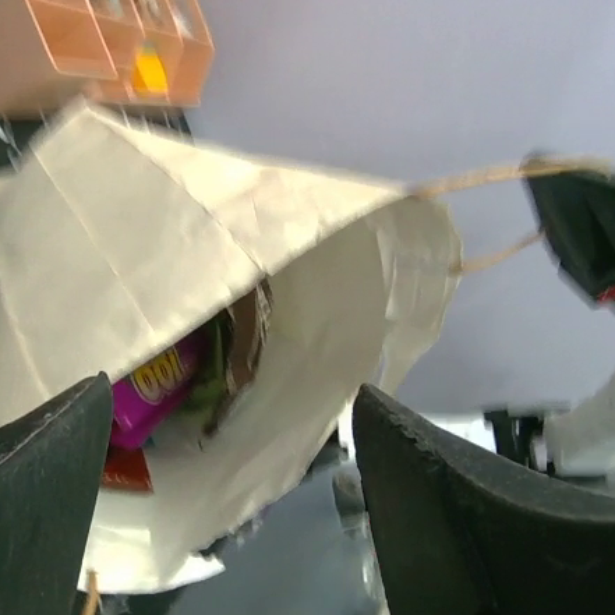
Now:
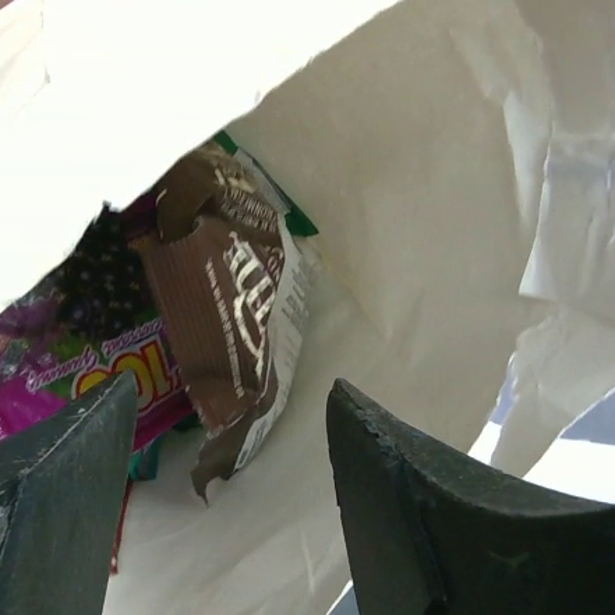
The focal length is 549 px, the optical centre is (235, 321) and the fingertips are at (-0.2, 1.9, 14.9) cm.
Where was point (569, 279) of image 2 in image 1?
[405, 309]
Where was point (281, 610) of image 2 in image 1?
[278, 476]
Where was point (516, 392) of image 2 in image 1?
[387, 358]
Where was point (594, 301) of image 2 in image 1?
[415, 318]
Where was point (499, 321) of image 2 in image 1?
[375, 331]
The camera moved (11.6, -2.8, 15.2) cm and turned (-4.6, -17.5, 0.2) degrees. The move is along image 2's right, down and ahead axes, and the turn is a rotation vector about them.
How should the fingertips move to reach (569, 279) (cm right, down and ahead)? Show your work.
In image 1: (405, 309)
Lens distortion: too large to triangulate
Depth ≈ 15.4 cm
Right of the camera = (x − centre x) × depth ÷ focal length = (569 − 235) × 15.4 ÷ 549 = 9.4 cm
Down from the camera = (y − centre y) × depth ÷ focal length = (279 − 321) × 15.4 ÷ 549 = -1.2 cm
From the fingertips = (right, down, depth) − fingertips = (9.4, -1.2, 15.4) − (-0.2, 1.9, 14.9) = (9.6, -3.1, 0.5) cm
Between the fingers? no
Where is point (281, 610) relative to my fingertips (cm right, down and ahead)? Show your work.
In image 1: (278, 476)
Lens distortion: small
With the camera's turn undone = (278, 476) rotated by (4.6, 17.5, -0.2) degrees = (454, 438)
Shift in x = 454 − 281 = 173 px
Pixels from centre = 454 − 235 = 219 px
Depth = (focal length × move right − pixels from centre × move ahead) ÷ shift = (549 × 11.6 − 219 × 15.2) ÷ 173 = (6368.4 − 3328.8) ÷ 173 = 3039.6 ÷ 173 = 17.6 cm
Right of the camera = (x − centre x) × depth ÷ focal length = (281 − 235) × 17.6 ÷ 549 = 1.5 cm
Down from the camera = (y − centre y) × depth ÷ focal length = (610 − 321) × 17.6 ÷ 549 = 9.3 cm
From the fingertips = (right, down, depth) − fingertips = (1.5, 9.3, 17.6) − (-0.2, 1.9, 14.9) = (1.7, 7.4, 2.7) cm
Between the fingers? no
